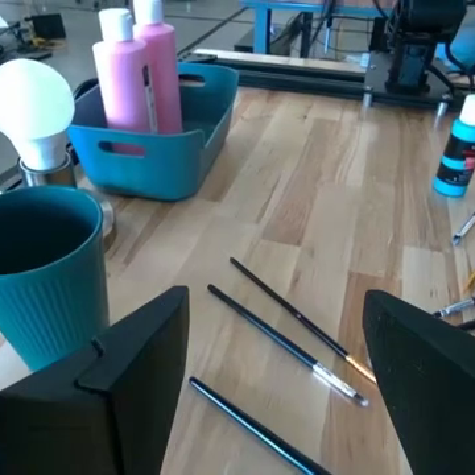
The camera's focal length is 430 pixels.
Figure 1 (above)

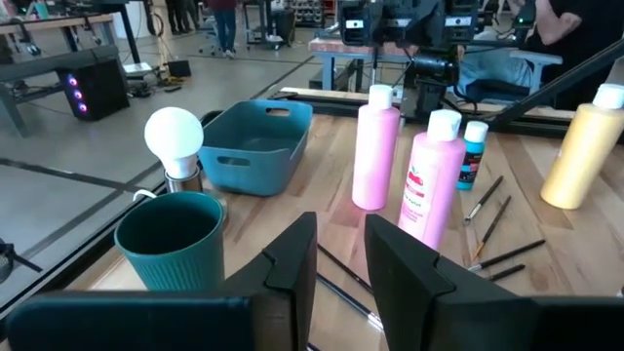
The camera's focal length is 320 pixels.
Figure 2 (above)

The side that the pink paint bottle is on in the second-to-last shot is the left.
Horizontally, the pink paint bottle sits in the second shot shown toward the right.
